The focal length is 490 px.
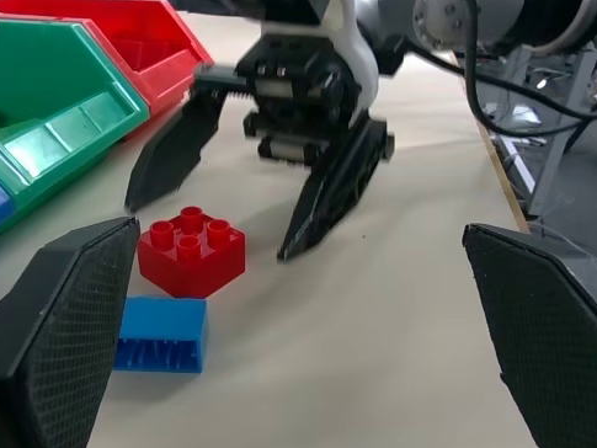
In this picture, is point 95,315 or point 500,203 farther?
point 500,203

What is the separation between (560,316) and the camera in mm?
72

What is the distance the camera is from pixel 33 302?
6.3 centimetres

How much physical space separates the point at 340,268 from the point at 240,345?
0.197 feet

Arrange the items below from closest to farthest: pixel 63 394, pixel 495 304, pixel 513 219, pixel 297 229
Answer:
1. pixel 63 394
2. pixel 495 304
3. pixel 297 229
4. pixel 513 219

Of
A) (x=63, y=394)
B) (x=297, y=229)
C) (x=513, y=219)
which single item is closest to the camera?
(x=63, y=394)

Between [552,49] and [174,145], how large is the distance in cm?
22.8

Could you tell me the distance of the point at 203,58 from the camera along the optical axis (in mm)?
398

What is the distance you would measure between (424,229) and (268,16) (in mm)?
125

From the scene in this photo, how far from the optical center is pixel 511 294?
0.086m

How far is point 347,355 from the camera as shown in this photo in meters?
0.171

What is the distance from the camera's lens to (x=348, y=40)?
0.222 meters

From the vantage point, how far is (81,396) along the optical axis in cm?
7.1

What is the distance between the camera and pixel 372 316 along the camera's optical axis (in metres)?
0.188

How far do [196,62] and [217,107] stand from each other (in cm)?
15.9

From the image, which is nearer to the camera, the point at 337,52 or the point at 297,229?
the point at 297,229

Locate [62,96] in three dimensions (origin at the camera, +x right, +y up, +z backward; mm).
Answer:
(-151, 82, -299)

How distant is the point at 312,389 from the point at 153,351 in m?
0.054

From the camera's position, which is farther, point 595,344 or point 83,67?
point 83,67

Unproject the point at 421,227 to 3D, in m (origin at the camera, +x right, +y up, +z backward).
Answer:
(0.060, -0.001, -0.245)

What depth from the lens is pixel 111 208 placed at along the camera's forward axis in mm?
245

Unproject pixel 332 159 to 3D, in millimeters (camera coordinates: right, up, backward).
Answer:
(14, 27, -205)
